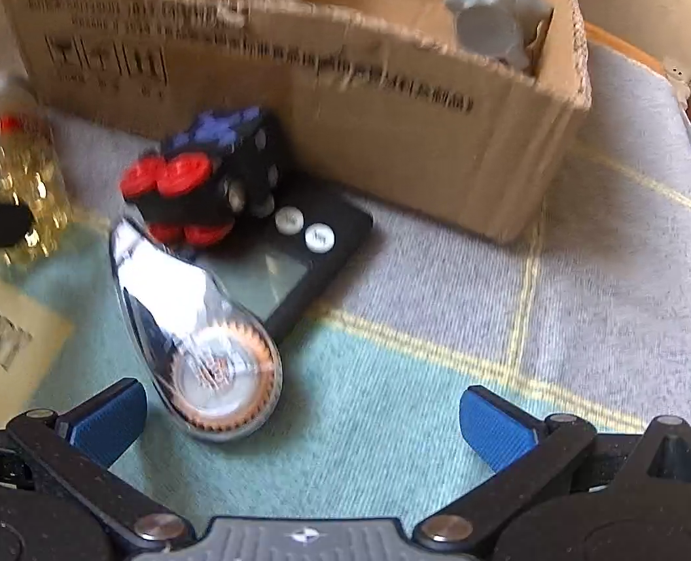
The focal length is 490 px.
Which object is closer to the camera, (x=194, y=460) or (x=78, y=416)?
(x=78, y=416)

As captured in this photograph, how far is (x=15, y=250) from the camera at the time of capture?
0.159 m

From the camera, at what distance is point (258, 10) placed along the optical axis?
140 mm

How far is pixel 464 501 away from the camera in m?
0.064

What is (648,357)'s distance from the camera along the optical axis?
0.181 metres

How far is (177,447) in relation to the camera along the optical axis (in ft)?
0.465

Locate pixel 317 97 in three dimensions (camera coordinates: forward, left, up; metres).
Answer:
(0.163, 0.009, 0.065)

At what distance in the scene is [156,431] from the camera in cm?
14.4

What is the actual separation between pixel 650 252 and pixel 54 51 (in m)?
0.305

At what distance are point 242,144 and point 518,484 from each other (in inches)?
5.37

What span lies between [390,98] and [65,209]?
0.132 m

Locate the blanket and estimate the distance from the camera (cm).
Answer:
(452, 380), 16.6 cm

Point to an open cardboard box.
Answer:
[296, 99]

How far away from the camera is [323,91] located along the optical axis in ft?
0.526

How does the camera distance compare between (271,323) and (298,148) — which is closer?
(271,323)

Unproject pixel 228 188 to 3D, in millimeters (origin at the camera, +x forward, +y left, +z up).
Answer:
(156, 39, 31)

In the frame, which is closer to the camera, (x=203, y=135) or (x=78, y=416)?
(x=78, y=416)

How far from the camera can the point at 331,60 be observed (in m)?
0.149

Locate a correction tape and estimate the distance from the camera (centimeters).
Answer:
[197, 341], 14.3 centimeters
